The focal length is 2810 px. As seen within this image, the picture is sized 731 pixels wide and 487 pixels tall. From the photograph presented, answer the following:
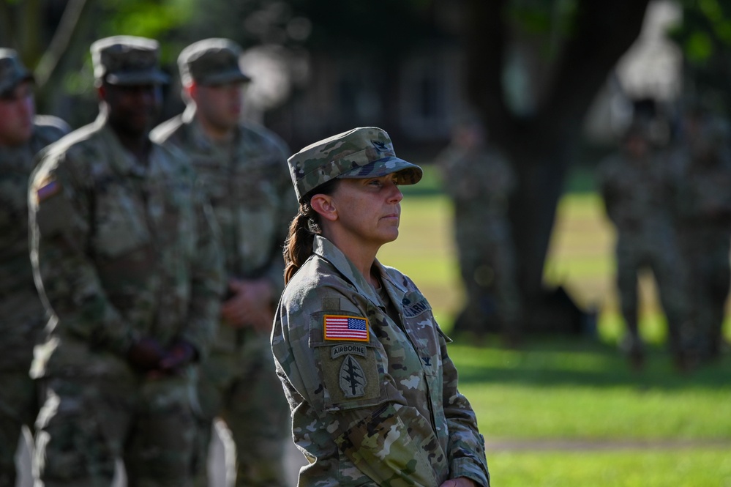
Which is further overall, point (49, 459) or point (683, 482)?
point (683, 482)

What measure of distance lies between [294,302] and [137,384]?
454 cm

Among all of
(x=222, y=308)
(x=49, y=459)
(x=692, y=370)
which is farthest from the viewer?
(x=692, y=370)

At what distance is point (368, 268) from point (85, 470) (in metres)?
3.85

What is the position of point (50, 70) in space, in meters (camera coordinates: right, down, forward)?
(-2.87, -1.58, 25.62)

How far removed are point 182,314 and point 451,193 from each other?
74.4 feet

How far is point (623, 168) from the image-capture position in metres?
29.5

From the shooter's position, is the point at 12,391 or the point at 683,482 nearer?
the point at 12,391

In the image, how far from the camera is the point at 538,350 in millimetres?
32656

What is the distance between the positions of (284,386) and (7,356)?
19.7ft

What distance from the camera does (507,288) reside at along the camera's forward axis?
3484 cm

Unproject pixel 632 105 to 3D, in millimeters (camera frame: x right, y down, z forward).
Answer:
(3057, -1583, 32125)

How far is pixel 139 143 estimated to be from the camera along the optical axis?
13.1 metres

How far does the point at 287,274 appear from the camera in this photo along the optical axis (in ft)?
30.1

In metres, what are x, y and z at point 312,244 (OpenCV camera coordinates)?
(-0.17, 0.00, 9.00)

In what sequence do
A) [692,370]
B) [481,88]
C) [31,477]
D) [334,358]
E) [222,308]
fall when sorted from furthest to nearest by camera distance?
[481,88] → [692,370] → [31,477] → [222,308] → [334,358]

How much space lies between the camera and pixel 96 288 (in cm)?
1248

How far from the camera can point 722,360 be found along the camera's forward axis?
30.4m

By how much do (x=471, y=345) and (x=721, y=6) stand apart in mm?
5173

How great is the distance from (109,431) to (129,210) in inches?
40.2

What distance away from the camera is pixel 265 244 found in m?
15.3

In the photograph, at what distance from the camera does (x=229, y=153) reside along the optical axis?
1530 cm

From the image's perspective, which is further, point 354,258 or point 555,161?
point 555,161
